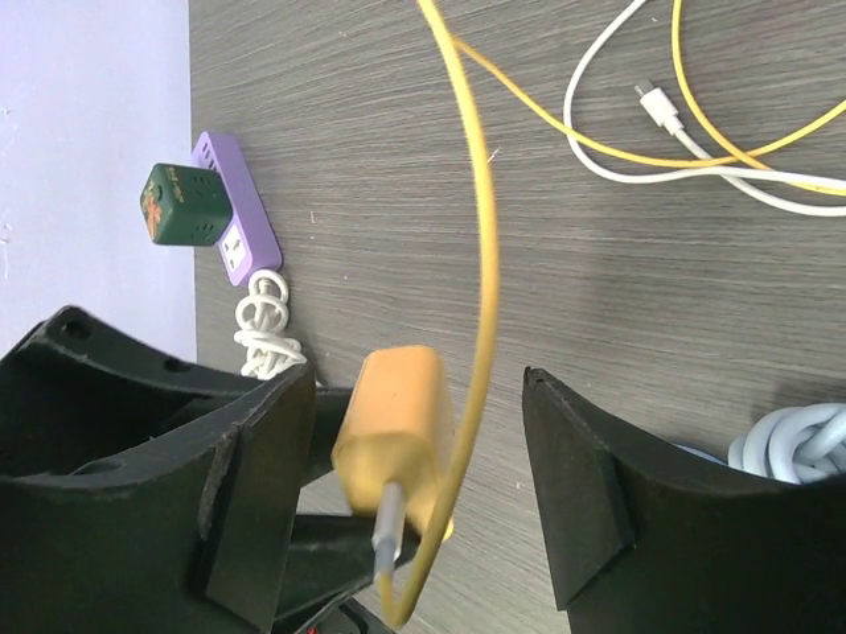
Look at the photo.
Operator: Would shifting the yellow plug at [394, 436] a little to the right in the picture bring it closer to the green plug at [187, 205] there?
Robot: no
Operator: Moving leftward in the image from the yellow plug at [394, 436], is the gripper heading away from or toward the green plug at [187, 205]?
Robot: toward
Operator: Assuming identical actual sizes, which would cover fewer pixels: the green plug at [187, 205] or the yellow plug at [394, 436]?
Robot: the green plug
